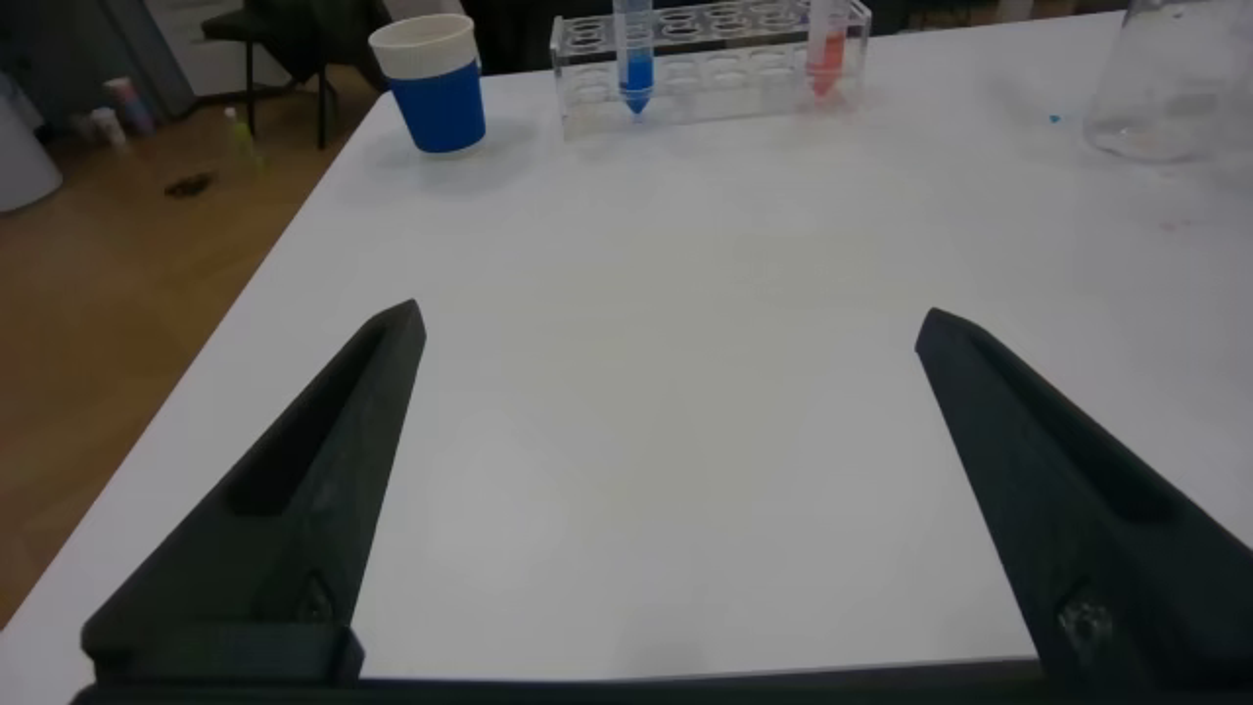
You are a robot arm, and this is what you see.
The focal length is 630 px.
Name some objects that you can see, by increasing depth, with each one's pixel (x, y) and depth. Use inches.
1. clear glass flask: [1169, 77]; 14.6 in
2. blue and white paper cup: [429, 63]; 17.5 in
3. tube with red liquid: [835, 36]; 18.5 in
4. tube with blue liquid: [641, 55]; 18.8 in
5. clear plastic tube rack: [742, 57]; 22.8 in
6. white bottle: [106, 122]; 97.9 in

